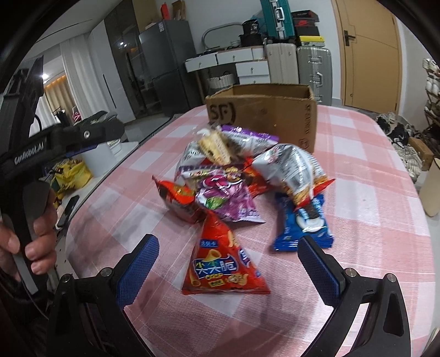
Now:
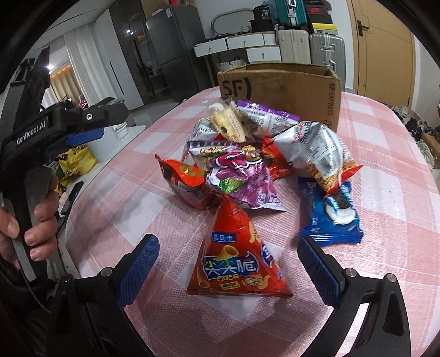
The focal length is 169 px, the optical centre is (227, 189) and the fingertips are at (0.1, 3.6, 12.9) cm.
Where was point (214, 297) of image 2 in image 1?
[204, 296]
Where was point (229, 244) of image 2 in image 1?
[213, 248]
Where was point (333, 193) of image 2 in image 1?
[304, 205]
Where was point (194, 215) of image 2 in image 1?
[186, 228]
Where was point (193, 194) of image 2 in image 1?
[185, 210]
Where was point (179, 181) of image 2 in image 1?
[173, 199]
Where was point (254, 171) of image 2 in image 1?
[235, 190]
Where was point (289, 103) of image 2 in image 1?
[270, 124]
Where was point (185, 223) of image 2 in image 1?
[178, 234]
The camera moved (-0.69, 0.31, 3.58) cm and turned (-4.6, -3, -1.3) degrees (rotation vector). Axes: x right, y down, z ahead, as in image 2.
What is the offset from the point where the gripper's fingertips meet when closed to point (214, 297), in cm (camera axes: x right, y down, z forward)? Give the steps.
Same point in image 1: (204, 296)
Lens distortion: noticeable, but triangulation still works here
Without the rotation = (204, 296) rotated by (4.6, 3, 1.3) degrees = (212, 277)
Disparity in y = 277 - 297 = -20 px
Pixels from centre = 277 - 189 = 88 px
Depth = (focal length * move down - pixels from centre * move ahead) / disparity = (169 * 0.31 - 88 * 3.58) / (-20) = (52.39 - 315.04) / (-20) = -262.65 / (-20) = 13.1 cm
Right of the camera: about -1.2 cm
Down from the camera: about 9.8 cm
Offset = (right, down, depth) - fingertips = (-1.2, 9.8, 13.1) - (0.1, 3.6, 12.9) = (-1.3, 6.2, 0.2) cm
Would the fingertips close on that exact spot? no
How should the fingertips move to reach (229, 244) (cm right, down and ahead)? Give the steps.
Same point in image 1: (213, 248)
Lens distortion: too large to triangulate
Depth by eye: about 10.9 cm
Right of the camera: about 0.1 cm
Down from the camera: about 3.7 cm
Offset = (right, down, depth) - fingertips = (0.1, 3.7, 10.9) - (0.1, 3.6, 12.9) = (0.0, 0.1, -2.0) cm
Would the fingertips close on that exact spot? yes
